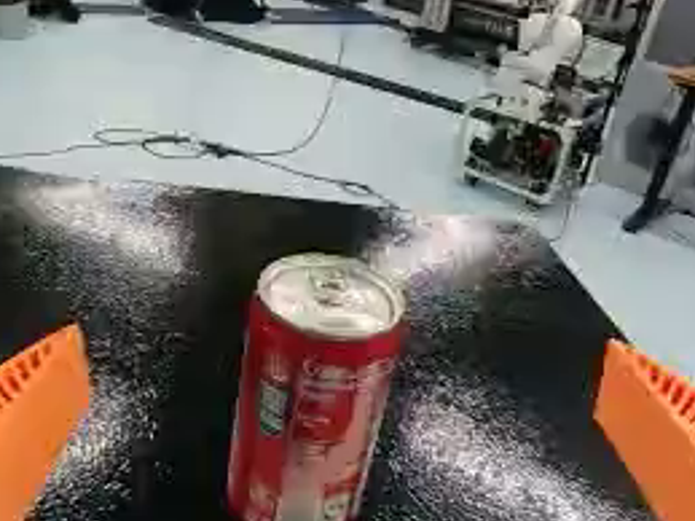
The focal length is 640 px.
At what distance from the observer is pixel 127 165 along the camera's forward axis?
251.5cm

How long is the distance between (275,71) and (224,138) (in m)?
1.516

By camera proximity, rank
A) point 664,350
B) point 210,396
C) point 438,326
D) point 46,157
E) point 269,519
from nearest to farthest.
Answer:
point 269,519
point 210,396
point 438,326
point 664,350
point 46,157

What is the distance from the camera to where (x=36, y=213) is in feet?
1.549

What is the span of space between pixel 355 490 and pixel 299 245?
256mm

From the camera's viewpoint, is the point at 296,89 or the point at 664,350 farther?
the point at 296,89

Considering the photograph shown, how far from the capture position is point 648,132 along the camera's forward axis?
10.910 ft

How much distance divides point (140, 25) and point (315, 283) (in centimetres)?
519.2

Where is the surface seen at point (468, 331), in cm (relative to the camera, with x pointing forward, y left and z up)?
(42.9, -8.0, -4.7)

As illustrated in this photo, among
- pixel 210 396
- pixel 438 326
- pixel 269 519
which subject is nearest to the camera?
pixel 269 519

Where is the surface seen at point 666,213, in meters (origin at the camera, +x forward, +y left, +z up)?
(3.310, -1.654, 0.243)

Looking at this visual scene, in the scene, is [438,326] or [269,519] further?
[438,326]

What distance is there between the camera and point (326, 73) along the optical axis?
4517 mm

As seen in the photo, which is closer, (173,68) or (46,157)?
(46,157)

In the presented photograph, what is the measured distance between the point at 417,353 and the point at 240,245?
0.524 feet

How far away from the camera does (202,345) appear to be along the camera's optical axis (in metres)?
0.377

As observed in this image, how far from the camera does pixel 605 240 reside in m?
2.815

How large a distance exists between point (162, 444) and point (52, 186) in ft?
0.934

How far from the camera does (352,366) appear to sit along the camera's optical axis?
22.4cm

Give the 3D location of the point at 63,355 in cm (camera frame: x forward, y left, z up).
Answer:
(16.7, 7.3, -2.4)

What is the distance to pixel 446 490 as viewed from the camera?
308 mm

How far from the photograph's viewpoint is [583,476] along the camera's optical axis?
1.085 feet

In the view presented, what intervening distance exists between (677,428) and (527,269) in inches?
15.14
